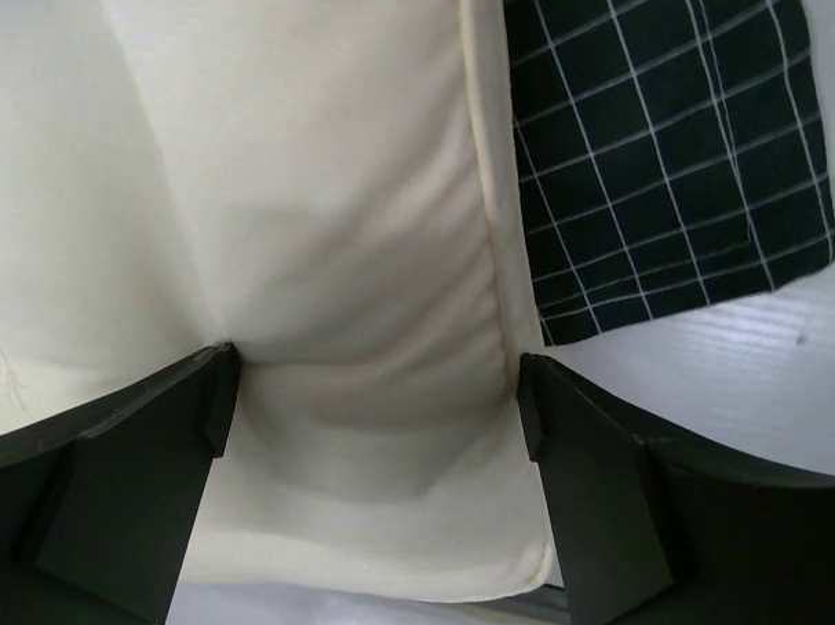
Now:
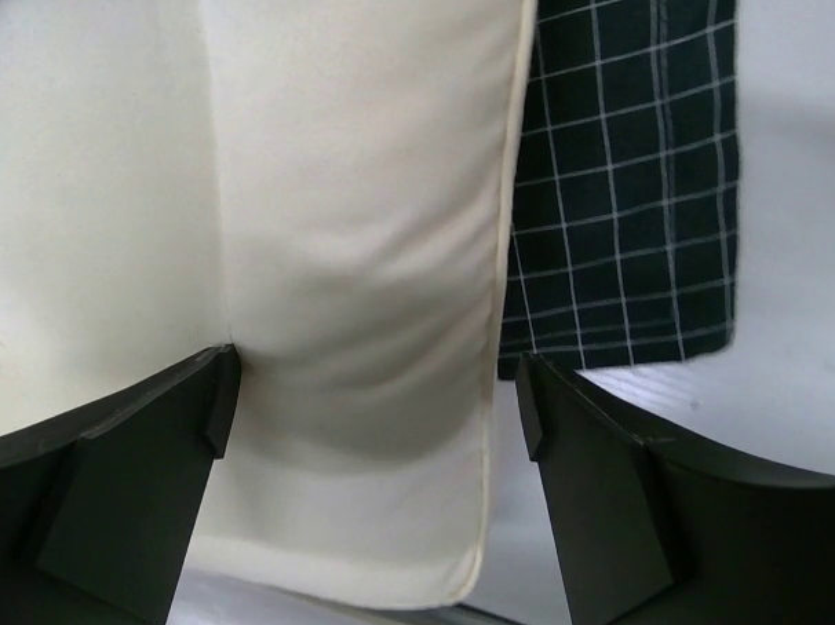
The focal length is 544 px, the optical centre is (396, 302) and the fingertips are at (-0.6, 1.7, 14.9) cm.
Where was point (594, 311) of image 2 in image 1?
[650, 249]
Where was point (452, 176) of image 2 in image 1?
[406, 124]
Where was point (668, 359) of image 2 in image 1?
[755, 291]
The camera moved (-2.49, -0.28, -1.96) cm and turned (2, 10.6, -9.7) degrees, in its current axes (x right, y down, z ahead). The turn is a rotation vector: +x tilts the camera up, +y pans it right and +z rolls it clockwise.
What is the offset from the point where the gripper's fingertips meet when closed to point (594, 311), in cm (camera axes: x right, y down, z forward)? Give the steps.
Same point in image 1: (650, 249)
Lens distortion: small
Corrected for the turn = (650, 249) rotated by (-2, -10.6, 9.7) degrees = (539, 303)
Disparity in x = 539 - 594 = -55 px
Pixels from centre = 539 - 396 = 143 px
Depth = (focal length · move right - pixels from centre · move ahead) / disparity = (544 · (-2.49) - 143 · (-1.96)) / (-55) = (-1354.56 - (-280.28)) / (-55) = -1074.28 / (-55) = 19.5 cm
Right of the camera = (x - centre x) · depth / focal length = (594 - 396) · 19.5 / 544 = 7.1 cm
Down from the camera = (y - centre y) · depth / focal length = (311 - 302) · 19.5 / 544 = 0.3 cm
From the fingertips = (right, down, depth) - fingertips = (7.1, 0.3, 19.5) - (-0.6, 1.7, 14.9) = (7.7, -1.4, 4.6) cm
Would the fingertips close on that exact spot? no
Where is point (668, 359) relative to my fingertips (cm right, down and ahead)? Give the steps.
Same point in image 1: (755, 291)
Lens distortion: small
Corrected for the turn = (755, 291) rotated by (-2, -10.6, 9.7) degrees = (621, 357)
Disparity in x = 621 - 668 = -47 px
Pixels from centre = 621 - 396 = 225 px
Depth = (focal length · move right - pixels from centre · move ahead) / disparity = (544 · (-2.49) - 225 · (-1.96)) / (-47) = (-1354.56 - (-441)) / (-47) = -913.56 / (-47) = 19.4 cm
Right of the camera ≈ 9.9 cm
Down from the camera ≈ 2.1 cm
From the fingertips = (right, down, depth) - fingertips = (9.9, 2.1, 19.4) - (-0.6, 1.7, 14.9) = (10.5, 0.4, 4.5) cm
Would the fingertips close on that exact spot? no
